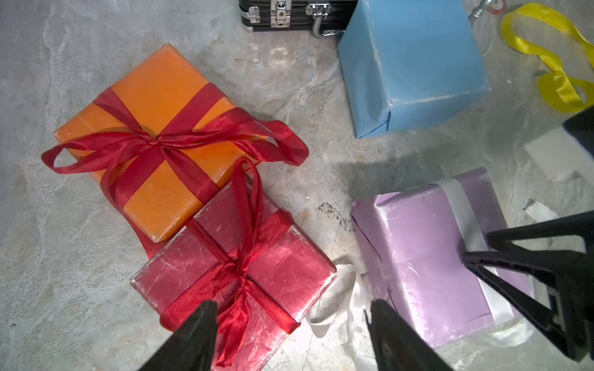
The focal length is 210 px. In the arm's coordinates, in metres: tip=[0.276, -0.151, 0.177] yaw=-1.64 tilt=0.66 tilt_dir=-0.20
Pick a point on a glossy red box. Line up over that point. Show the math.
Glossy red box: at (282, 279)
Spot straight below the gripper: (282, 269)
Offset right in the image: about 0.000 m
Offset up in the image: about -0.008 m
Image right, in the arm's axes = (cos(yaw), sin(yaw)) = (cos(-1.64), sin(-1.64)) = (-0.069, -0.998)
Image up, in the arm's axes = (-sin(yaw), cos(yaw)) = (0.998, -0.069)
Move = offset right * image right + offset up * image up = 0.000 * (-0.069, -0.998) + (-0.008) * (0.998, -0.069) = (-0.008, 0.001) m
New position = tip + move = (0.276, -0.151) + (-0.008, 0.001) = (0.268, -0.150) m
Distance to move = sqrt((-0.008)^2 + 0.001^2) = 0.008 m
Already lined up (within 0.02 m)? 0.008 < 0.02, so yes
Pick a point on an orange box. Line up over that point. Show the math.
Orange box: at (167, 76)
Spot straight below the gripper: (282, 269)
Offset right in the image: about -0.113 m
Offset up in the image: about 0.173 m
Image right, in the arm's axes = (cos(yaw), sin(yaw)) = (cos(-1.64), sin(-1.64)) = (-0.069, -0.998)
Image up, in the arm's axes = (-sin(yaw), cos(yaw)) = (0.998, -0.069)
Move = offset right * image right + offset up * image up = -0.113 * (-0.069, -0.998) + 0.173 * (0.998, -0.069) = (0.180, 0.101) m
New position = tip + move = (0.276, -0.151) + (0.180, 0.101) = (0.456, -0.050) m
Distance to move = sqrt(0.180^2 + 0.101^2) = 0.206 m
Already lined up (within 0.02 m)? 0.206 >= 0.02, so no
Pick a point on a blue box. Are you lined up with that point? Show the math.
Blue box: at (412, 64)
Spot straight below the gripper: (282, 269)
Offset right in the image: about 0.142 m
Offset up in the image: about 0.201 m
Image right, in the arm's axes = (cos(yaw), sin(yaw)) = (cos(-1.64), sin(-1.64)) = (-0.069, -0.998)
Image up, in the arm's axes = (-sin(yaw), cos(yaw)) = (0.998, -0.069)
Move = offset right * image right + offset up * image up = 0.142 * (-0.069, -0.998) + 0.201 * (0.998, -0.069) = (0.191, -0.156) m
New position = tip + move = (0.276, -0.151) + (0.191, -0.156) = (0.467, -0.307) m
Distance to move = sqrt(0.191^2 + (-0.156)^2) = 0.247 m
Lined up (within 0.02 m)? 0.247 >= 0.02, so no
